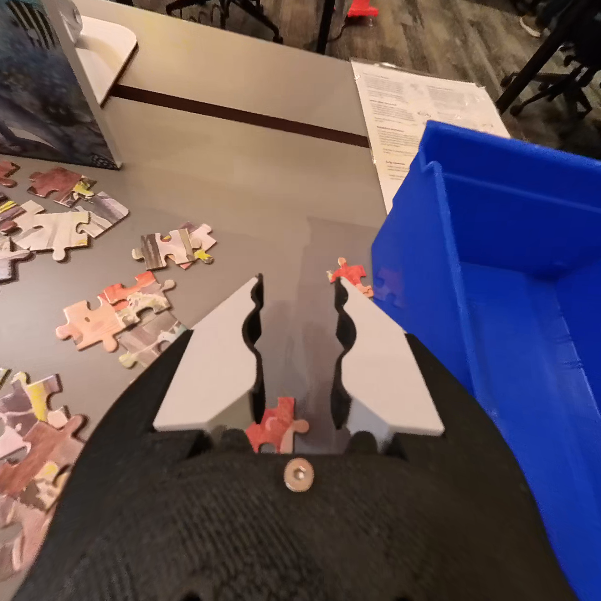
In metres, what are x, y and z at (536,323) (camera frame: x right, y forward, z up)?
(0.210, 0.225, -0.020)

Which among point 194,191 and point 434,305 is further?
point 194,191

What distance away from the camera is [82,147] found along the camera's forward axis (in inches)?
7.82

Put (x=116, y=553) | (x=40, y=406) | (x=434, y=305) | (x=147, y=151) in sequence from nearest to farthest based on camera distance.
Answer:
(x=116, y=553)
(x=434, y=305)
(x=40, y=406)
(x=147, y=151)

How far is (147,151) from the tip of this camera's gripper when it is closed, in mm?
200

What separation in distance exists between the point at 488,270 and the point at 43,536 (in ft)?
1.164

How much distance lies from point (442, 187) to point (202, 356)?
13.0cm

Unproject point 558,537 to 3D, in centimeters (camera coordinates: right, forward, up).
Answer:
(16.5, 16.1, -15.1)

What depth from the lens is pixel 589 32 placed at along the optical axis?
1473 mm

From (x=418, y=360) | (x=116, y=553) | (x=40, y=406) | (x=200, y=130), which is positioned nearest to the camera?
(x=116, y=553)

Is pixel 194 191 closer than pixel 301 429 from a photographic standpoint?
No

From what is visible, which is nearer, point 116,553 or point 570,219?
point 116,553

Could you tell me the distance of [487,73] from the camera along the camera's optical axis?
2034 millimetres

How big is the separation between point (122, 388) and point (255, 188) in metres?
0.190

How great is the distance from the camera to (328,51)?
68.37 inches

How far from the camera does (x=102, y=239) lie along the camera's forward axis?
0.621 feet

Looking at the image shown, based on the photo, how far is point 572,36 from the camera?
1.532 m

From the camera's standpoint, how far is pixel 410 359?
8.1 cm

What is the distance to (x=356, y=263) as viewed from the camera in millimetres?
221

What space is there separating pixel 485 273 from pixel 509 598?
25.6cm

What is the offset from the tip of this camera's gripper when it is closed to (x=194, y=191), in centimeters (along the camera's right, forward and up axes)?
(-9.3, 6.8, 8.1)

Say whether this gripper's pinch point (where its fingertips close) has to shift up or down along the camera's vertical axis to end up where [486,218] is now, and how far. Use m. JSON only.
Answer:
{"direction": "up", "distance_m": 0.048}

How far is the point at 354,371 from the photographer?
0.077m

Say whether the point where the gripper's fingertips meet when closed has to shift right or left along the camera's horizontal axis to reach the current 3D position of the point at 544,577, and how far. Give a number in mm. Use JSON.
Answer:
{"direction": "right", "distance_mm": 40}

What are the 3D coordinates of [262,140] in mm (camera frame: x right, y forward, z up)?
(-39, 262, 167)

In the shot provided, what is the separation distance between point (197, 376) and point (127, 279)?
14.6cm

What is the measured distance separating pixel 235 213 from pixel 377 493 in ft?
0.714
